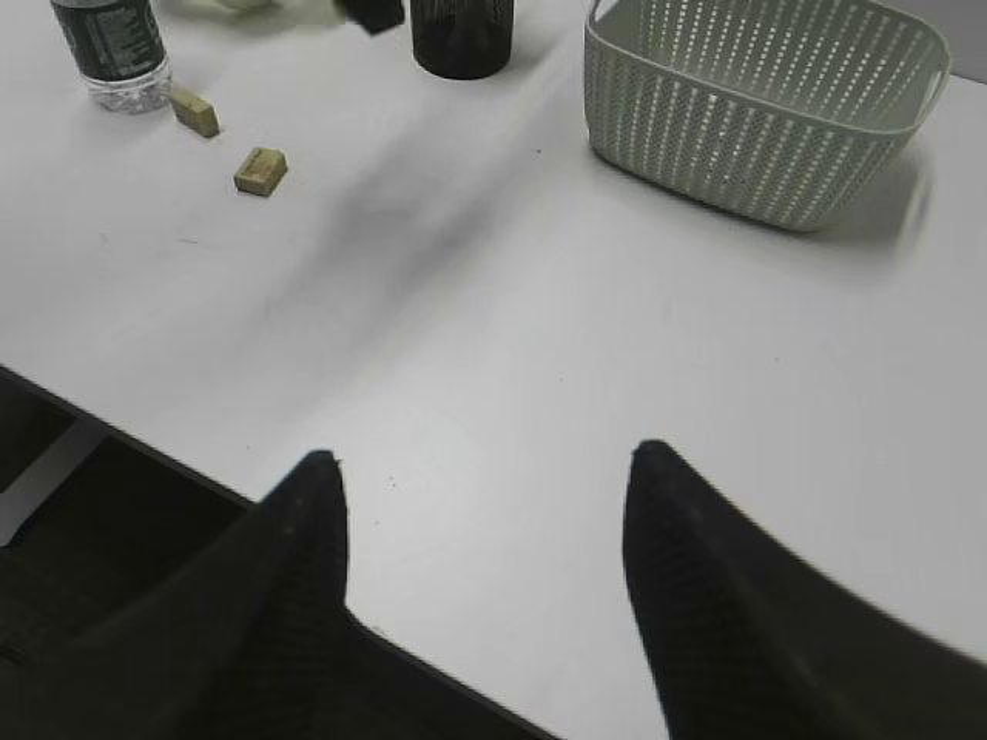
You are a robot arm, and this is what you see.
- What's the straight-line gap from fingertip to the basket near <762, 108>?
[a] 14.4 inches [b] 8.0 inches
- a
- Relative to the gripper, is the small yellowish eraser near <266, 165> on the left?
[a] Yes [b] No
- a
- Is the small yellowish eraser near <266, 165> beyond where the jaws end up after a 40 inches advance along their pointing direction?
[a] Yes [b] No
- b
